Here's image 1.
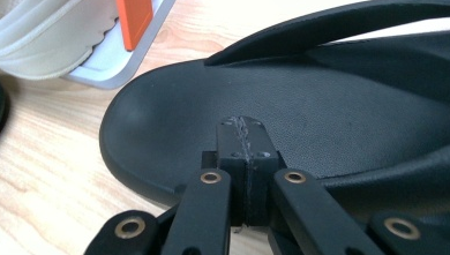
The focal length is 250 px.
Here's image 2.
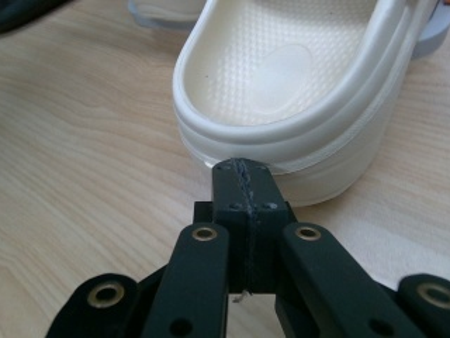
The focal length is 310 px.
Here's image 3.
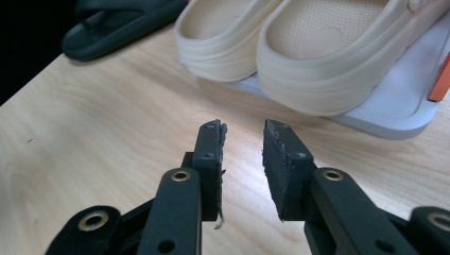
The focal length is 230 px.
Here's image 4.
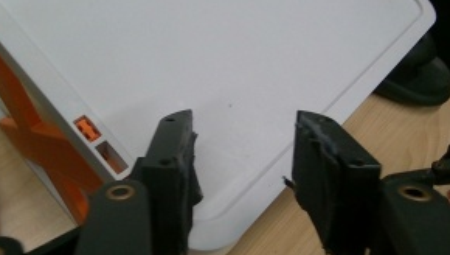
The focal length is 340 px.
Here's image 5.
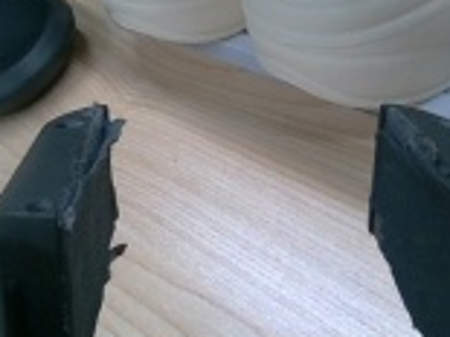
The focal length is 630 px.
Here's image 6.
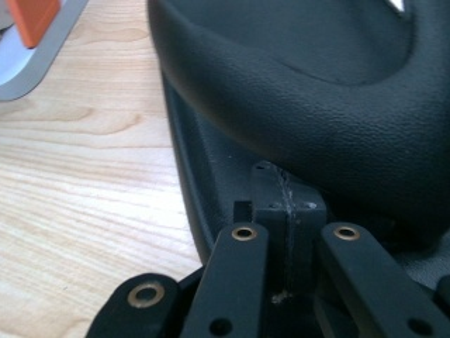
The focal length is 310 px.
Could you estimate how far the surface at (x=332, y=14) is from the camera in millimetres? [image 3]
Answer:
189 mm
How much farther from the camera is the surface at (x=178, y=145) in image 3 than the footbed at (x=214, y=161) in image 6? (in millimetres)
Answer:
87 mm
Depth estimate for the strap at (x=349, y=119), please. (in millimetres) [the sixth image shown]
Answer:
75 mm
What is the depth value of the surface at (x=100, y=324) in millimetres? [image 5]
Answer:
229 mm
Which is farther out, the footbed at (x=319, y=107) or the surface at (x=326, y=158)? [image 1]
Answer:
The footbed at (x=319, y=107)
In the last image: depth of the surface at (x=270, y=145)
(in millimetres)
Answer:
86 mm
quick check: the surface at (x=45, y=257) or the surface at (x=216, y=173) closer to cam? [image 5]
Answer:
The surface at (x=45, y=257)
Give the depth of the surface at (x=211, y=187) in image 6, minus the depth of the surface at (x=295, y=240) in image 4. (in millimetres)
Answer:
-188 mm
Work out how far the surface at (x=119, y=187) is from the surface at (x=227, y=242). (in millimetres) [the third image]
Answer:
115 mm
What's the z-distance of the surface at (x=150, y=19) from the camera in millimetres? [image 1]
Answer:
200 mm
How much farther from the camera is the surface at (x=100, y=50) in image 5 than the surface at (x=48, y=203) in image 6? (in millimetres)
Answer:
159 mm
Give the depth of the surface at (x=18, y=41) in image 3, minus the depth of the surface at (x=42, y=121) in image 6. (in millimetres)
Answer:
210 mm
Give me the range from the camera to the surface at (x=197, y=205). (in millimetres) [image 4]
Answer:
116 mm
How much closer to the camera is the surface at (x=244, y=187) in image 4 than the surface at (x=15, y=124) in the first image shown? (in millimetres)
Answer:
82 mm
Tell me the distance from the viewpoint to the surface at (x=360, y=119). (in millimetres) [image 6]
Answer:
74 mm
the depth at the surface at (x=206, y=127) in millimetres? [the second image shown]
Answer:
101 mm
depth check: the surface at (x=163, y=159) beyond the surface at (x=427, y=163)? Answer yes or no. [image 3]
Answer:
Yes
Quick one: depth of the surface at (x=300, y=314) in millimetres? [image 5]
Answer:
208 mm
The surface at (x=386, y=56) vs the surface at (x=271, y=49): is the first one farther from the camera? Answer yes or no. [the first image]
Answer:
No
